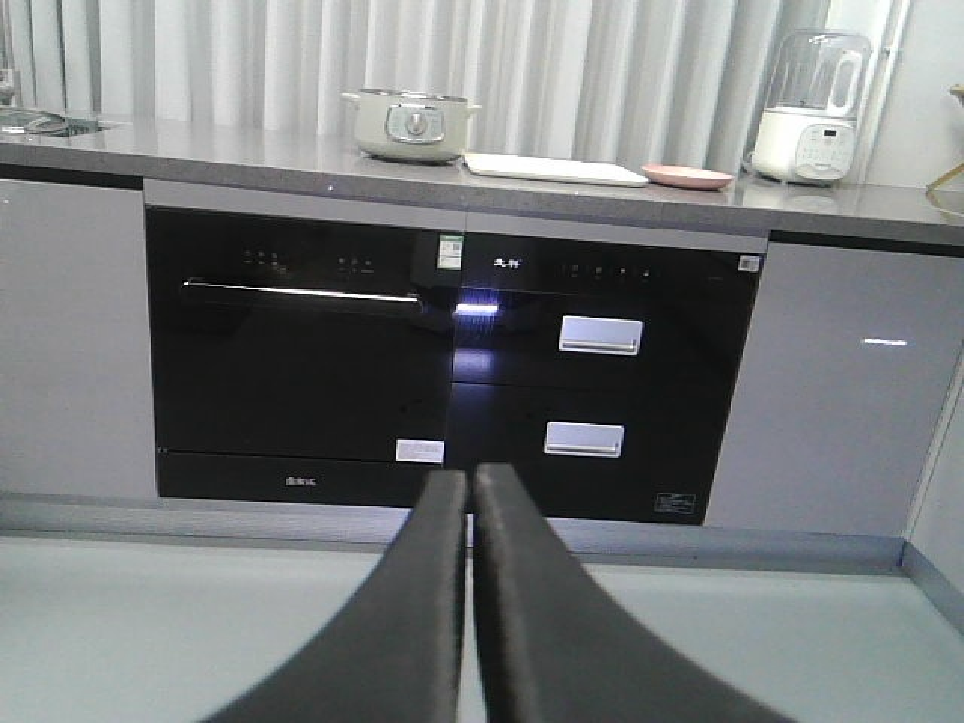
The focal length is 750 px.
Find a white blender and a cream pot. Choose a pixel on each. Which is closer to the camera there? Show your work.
White blender: at (812, 113), depth ~ 177.6 cm
Cream pot: at (407, 127), depth ~ 149.6 cm
Comparison: 149.6 < 177.6
Closer to the camera: cream pot
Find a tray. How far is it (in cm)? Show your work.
Position in the image: (553, 169)
Edge pixels: (464, 163), (646, 177)
Apparent span = sqrt((646 - 464)**2 + (177 - 163)**2) = 183 px
Actual span ~ 38.1 cm
Distance = focal length * actual span / apparent span = 750 * 38.1 / 183 = 156.1 cm
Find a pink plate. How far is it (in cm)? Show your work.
Position in the image: (687, 178)
Edge pixels: (643, 172), (730, 183)
Apparent span = sqrt((730 - 643)**2 + (183 - 172)**2) = 88 px
Actual span ~ 17.8 cm
Distance = focal length * actual span / apparent span = 750 * 17.8 / 88 = 151.7 cm
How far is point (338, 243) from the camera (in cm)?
139.4
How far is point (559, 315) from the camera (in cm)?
147.0
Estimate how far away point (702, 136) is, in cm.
197.4
